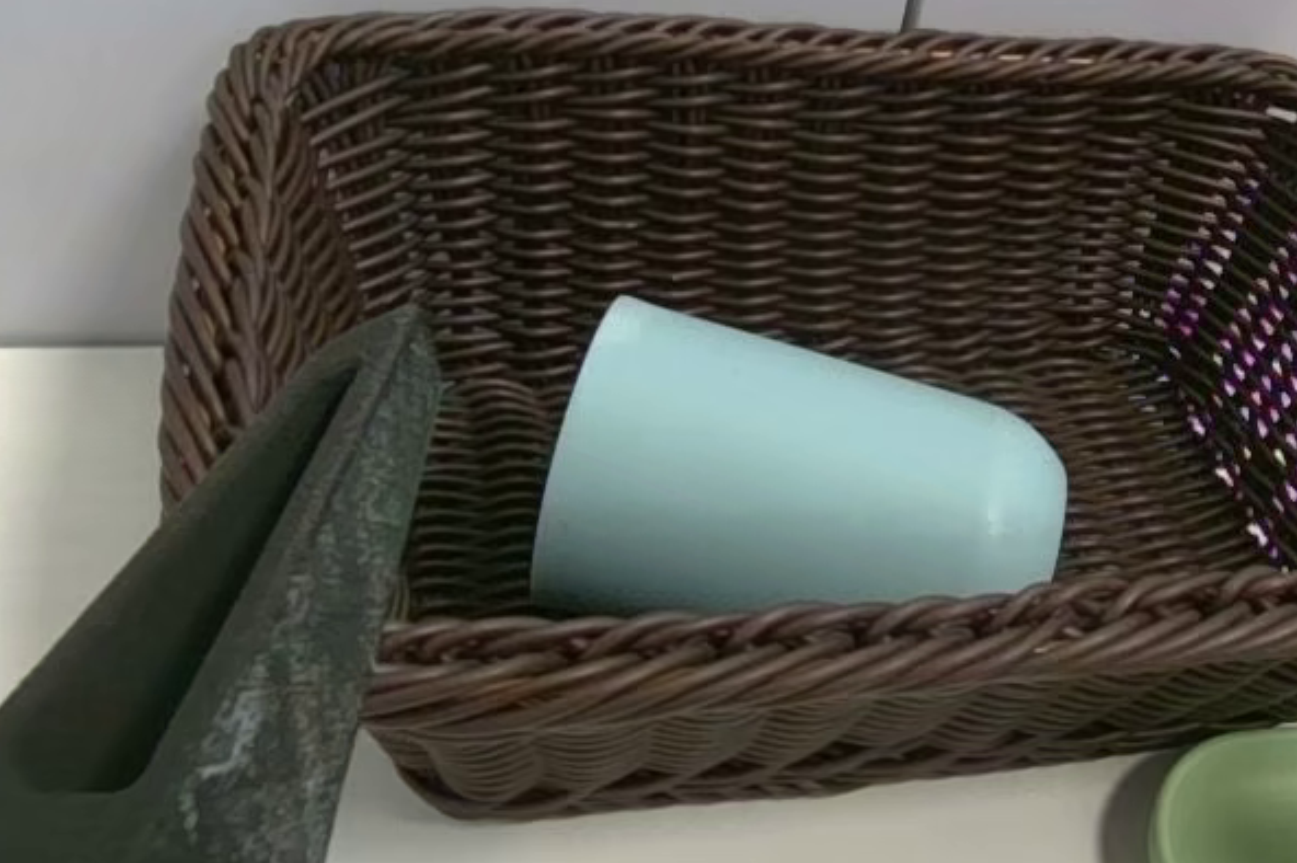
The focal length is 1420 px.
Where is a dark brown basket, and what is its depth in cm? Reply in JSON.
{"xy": [1105, 228], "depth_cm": 42.1}
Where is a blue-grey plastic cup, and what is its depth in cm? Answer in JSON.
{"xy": [774, 476], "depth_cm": 28.4}
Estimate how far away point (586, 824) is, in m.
0.307
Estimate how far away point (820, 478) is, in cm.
28.5
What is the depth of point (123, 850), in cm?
6.9
